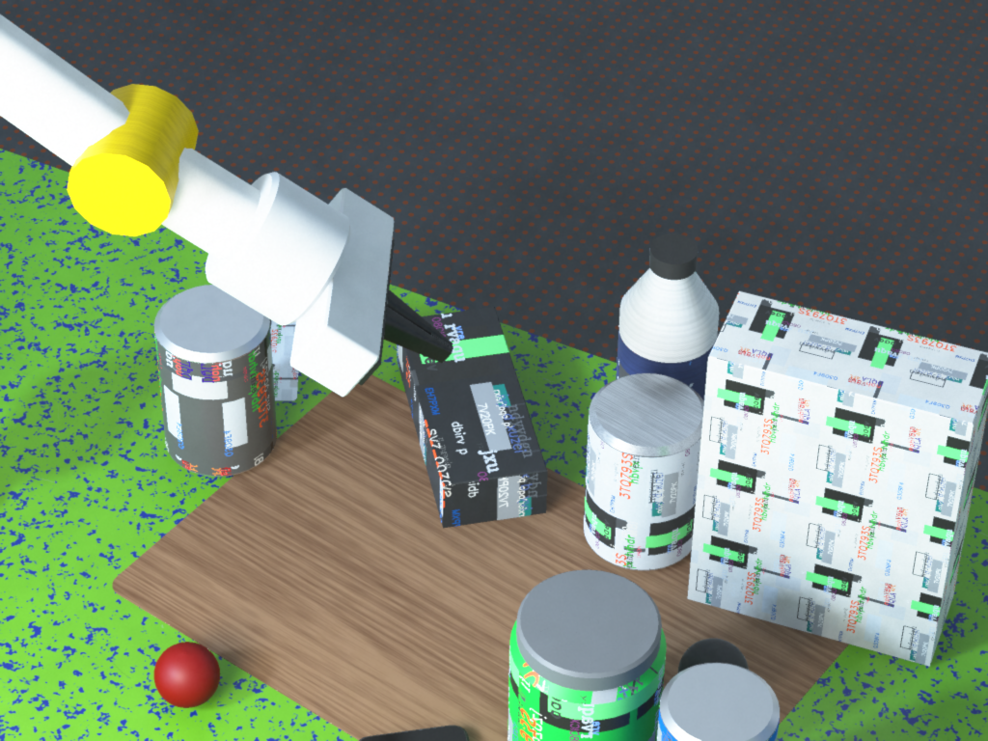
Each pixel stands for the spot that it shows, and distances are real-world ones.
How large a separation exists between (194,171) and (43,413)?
1.248 feet

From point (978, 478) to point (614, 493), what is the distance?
1.28 meters

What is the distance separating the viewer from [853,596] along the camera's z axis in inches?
65.62

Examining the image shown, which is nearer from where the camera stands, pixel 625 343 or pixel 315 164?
pixel 625 343

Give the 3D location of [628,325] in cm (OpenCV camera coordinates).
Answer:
(8.5, -2.8, 173.5)

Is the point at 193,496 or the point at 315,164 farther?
the point at 315,164

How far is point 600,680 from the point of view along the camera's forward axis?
4.982 feet

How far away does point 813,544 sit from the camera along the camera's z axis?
165.0cm

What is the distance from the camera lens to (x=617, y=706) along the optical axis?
1532 millimetres

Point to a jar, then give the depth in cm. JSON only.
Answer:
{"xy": [586, 661], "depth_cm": 152.3}

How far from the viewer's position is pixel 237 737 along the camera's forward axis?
1.64 metres

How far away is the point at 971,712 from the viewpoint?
1.66 metres

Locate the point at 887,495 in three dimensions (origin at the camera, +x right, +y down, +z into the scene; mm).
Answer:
(230, 73, 1601)

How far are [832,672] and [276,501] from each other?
37.8 cm

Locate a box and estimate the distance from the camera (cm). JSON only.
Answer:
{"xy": [475, 424], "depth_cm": 177.9}

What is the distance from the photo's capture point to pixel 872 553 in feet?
5.37

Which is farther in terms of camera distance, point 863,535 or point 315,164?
point 315,164

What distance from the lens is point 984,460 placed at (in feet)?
9.57

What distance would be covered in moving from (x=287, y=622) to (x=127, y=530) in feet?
0.44
